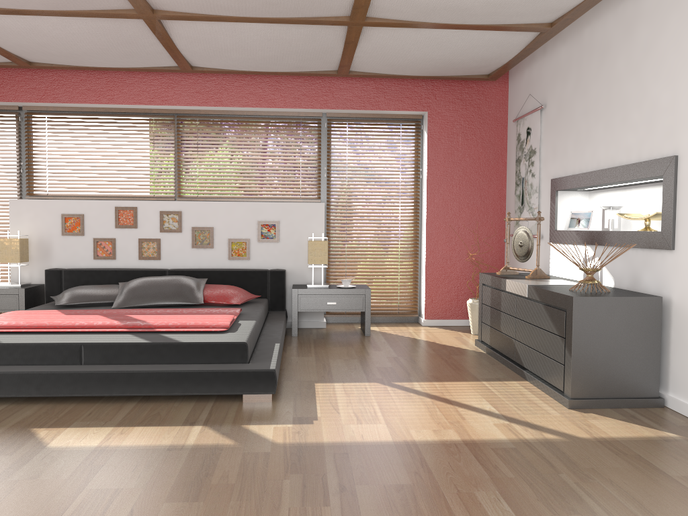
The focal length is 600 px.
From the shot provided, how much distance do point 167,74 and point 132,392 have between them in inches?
136

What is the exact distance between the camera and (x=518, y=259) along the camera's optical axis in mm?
4596

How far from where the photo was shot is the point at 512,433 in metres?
2.82

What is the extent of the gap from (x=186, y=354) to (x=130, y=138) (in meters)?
3.19

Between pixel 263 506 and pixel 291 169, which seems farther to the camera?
pixel 291 169

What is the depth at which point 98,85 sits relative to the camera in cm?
557

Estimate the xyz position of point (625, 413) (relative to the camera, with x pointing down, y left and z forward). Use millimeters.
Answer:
(820, -1487, 3143)

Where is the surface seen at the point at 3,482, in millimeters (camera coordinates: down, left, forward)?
(843, 1280, 2236)

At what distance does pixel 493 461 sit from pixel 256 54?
3545 mm

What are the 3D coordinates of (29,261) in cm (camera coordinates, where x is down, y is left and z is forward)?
(3, 291, 551)

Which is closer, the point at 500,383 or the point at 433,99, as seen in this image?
the point at 500,383

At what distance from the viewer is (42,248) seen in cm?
551

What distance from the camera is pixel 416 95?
228 inches

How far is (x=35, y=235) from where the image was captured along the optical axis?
5501 millimetres

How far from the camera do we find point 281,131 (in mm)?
5945

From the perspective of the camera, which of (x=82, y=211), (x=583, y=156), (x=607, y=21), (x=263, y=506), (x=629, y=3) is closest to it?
(x=263, y=506)

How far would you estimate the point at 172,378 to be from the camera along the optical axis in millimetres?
3220

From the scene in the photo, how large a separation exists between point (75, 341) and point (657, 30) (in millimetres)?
3751

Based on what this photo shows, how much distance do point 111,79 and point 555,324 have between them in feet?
14.8

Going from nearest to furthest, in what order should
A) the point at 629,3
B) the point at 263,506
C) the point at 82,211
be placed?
the point at 263,506 → the point at 629,3 → the point at 82,211

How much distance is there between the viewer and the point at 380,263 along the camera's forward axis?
6.09 metres

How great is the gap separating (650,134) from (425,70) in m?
2.21

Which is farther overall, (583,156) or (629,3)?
(583,156)
